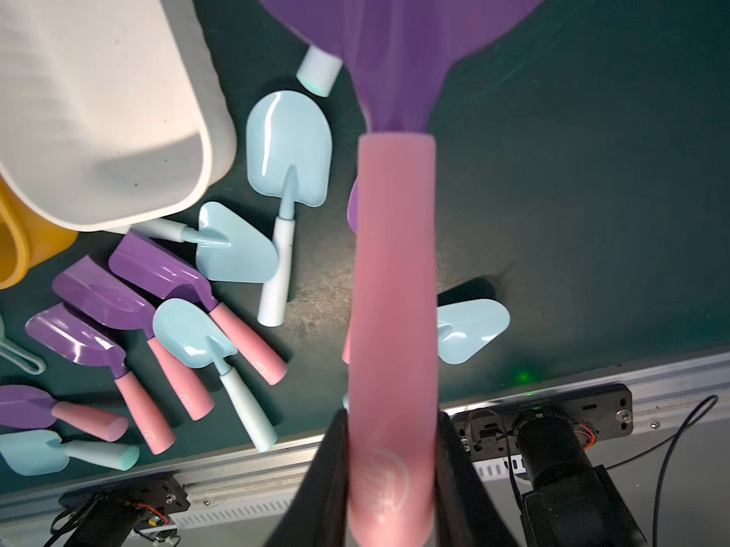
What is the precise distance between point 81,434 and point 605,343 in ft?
2.187

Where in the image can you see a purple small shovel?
(393, 265)

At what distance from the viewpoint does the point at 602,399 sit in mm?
339

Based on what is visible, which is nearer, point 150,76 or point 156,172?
point 150,76

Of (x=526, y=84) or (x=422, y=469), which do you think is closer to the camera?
(x=422, y=469)

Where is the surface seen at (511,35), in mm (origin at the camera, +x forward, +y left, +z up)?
(219, -111, 167)

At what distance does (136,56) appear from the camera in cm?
24.6

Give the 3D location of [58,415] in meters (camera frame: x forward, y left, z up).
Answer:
(0.405, 0.375, -0.162)

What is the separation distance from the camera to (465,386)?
35.9cm

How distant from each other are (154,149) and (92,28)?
8.8 cm

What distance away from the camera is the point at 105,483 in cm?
48.8

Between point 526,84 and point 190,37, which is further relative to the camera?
point 526,84

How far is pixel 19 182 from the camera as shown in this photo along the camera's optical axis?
23.4 centimetres

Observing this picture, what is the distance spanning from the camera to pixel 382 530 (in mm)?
67

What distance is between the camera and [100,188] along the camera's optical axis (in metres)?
0.264

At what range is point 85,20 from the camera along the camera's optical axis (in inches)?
9.43

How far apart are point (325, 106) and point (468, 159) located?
12.8cm

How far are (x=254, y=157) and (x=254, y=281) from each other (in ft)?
0.348
